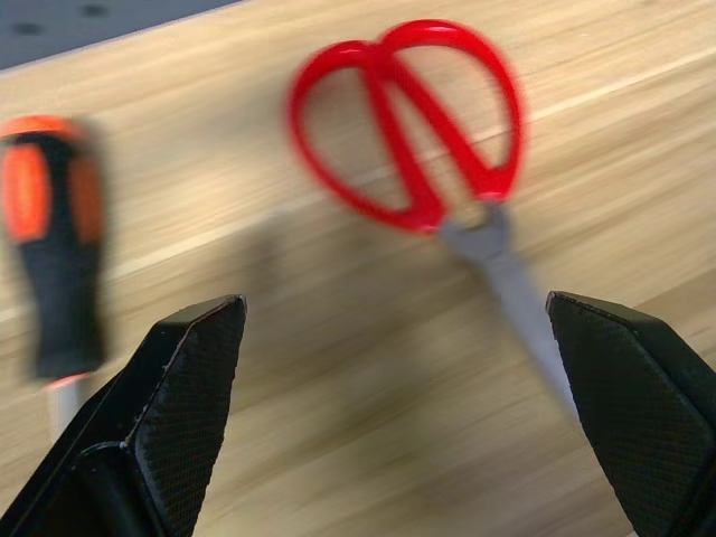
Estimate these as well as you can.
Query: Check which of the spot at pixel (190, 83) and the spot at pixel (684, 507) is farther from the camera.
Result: The spot at pixel (190, 83)
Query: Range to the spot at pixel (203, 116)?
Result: Approx. 16.8 centimeters
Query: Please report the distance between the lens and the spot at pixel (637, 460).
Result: Approx. 7.1 centimeters
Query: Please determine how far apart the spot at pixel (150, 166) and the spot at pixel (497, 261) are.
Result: Approx. 12.9 centimeters
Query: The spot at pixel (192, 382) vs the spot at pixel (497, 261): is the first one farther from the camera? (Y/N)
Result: N
